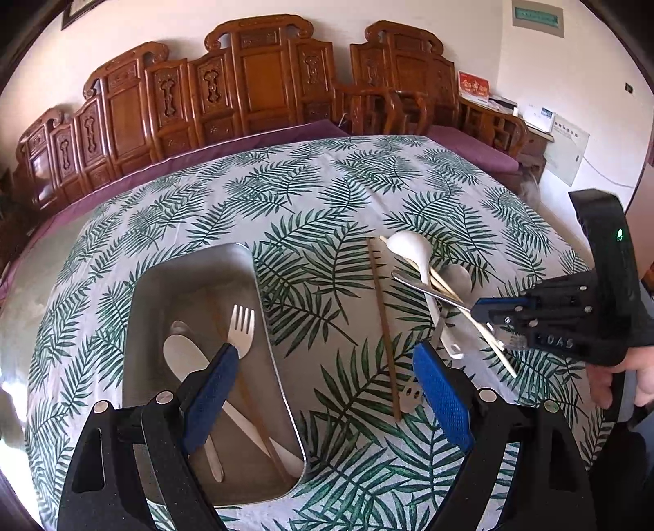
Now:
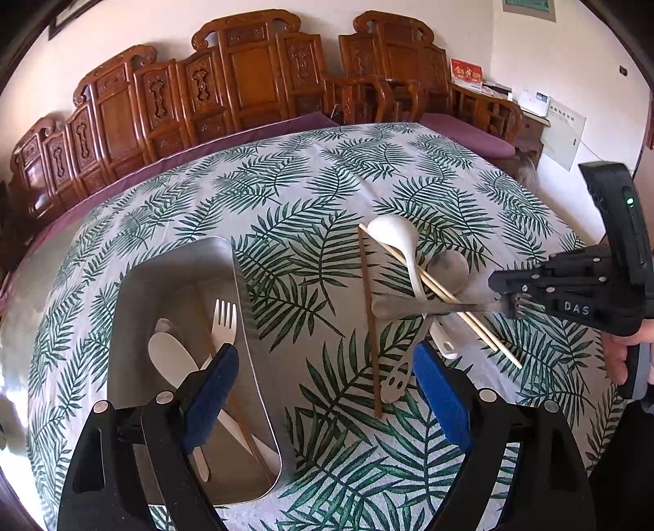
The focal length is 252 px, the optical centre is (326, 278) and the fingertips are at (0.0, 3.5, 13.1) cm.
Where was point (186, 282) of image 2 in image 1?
[200, 285]
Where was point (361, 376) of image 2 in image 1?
[373, 382]
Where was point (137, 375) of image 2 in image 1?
[152, 377]
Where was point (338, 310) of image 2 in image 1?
[351, 319]
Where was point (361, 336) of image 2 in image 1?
[372, 344]
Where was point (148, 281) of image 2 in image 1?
[162, 283]
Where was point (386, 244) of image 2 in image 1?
[396, 257]
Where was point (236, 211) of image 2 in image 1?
[249, 217]
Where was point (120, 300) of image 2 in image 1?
[134, 300]
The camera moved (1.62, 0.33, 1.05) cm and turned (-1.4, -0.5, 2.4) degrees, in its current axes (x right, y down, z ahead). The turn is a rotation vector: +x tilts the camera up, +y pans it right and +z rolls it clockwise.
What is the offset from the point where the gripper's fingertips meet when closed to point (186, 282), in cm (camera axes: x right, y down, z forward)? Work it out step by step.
Match in image 1: (200, 285)
Lens distortion: too large to triangulate
Depth ≈ 23.2 cm
Right of the camera ≈ -14.6 cm
Down from the camera ≈ 0.4 cm
From the fingertips = (right, down, depth) − fingertips = (-14.6, 0.4, 23.2) − (0.0, 3.5, 13.1) = (-14.6, -3.1, 10.1) cm
Would the fingertips close on that exact spot? no
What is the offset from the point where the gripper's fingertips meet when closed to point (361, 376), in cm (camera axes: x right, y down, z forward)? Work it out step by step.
Match in image 1: (373, 382)
Lens distortion: too large to triangulate
Depth ≈ 18.1 cm
Right of the camera ≈ 2.7 cm
Down from the camera ≈ 7.5 cm
From the fingertips = (right, down, depth) − fingertips = (2.7, 7.5, 18.1) − (0.0, 3.5, 13.1) = (2.7, 4.0, 5.0) cm
Would the fingertips close on that exact spot? no
